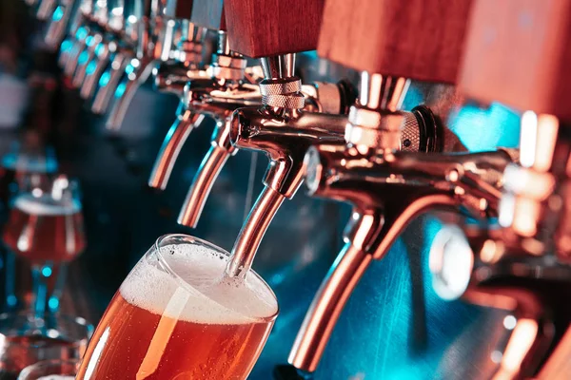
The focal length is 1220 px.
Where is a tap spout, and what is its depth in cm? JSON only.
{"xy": [353, 269], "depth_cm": 50.0}
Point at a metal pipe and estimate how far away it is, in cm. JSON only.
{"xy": [253, 232], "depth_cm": 60.5}
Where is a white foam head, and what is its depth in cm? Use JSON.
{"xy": [196, 288], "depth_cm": 65.6}
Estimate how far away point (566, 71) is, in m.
0.415
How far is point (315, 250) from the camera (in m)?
0.844
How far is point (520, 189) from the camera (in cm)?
43.9
